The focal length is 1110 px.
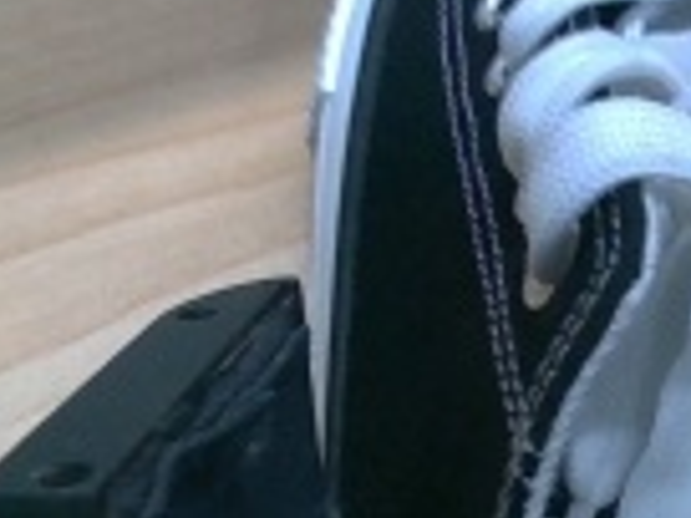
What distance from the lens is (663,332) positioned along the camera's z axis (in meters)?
0.116

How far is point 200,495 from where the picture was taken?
3.26 inches

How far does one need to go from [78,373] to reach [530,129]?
0.090 meters

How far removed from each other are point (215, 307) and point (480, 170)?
0.162 ft

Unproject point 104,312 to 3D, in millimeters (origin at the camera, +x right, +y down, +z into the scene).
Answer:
(-37, 9, 193)

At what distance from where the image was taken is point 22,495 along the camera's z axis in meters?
0.075

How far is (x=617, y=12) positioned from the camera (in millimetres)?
143

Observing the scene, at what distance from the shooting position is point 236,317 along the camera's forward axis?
100mm

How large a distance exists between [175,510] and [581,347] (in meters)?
0.051

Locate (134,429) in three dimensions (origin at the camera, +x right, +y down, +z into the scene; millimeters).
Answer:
(-14, 12, 81)

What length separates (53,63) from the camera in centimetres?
21.8

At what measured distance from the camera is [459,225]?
138 millimetres

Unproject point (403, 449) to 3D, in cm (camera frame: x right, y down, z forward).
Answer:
(0.6, 2.1, 12.1)

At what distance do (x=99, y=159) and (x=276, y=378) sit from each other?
0.120 m

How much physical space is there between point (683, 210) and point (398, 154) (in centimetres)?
4.3

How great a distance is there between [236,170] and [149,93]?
0.022m

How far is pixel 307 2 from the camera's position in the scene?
0.223m

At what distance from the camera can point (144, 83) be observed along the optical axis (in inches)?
8.47
